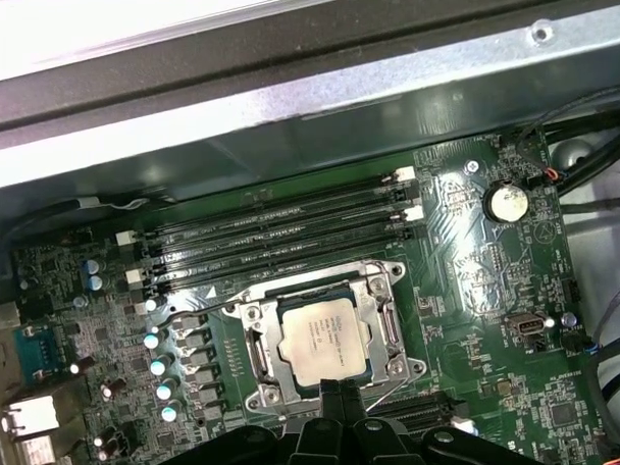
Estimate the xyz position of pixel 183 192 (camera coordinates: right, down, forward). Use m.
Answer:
(-0.064, -0.020, 0.205)

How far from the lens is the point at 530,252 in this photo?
0.720ft

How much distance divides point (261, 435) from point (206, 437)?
0.479 feet

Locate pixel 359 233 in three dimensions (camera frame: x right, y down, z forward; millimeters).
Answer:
(27, 0, 219)

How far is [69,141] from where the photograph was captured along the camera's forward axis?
0.08m

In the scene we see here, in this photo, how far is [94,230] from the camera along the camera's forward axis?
225 mm

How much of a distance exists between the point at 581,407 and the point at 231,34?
260 millimetres

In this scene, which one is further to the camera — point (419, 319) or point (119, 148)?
point (419, 319)

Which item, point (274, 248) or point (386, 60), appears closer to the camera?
point (386, 60)

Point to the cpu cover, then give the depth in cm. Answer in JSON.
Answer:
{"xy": [384, 311], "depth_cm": 21.6}

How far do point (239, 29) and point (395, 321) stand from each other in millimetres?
178

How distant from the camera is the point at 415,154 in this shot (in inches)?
8.66

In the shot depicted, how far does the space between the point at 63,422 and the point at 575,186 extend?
0.30 m

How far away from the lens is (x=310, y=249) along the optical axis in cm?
22.0

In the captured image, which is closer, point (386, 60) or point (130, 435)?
point (386, 60)

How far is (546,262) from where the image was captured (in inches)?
8.64

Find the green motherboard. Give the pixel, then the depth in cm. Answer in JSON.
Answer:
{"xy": [478, 272], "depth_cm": 22.0}

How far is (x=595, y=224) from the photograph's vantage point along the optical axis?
0.765 feet

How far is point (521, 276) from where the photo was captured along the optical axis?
8.65 inches
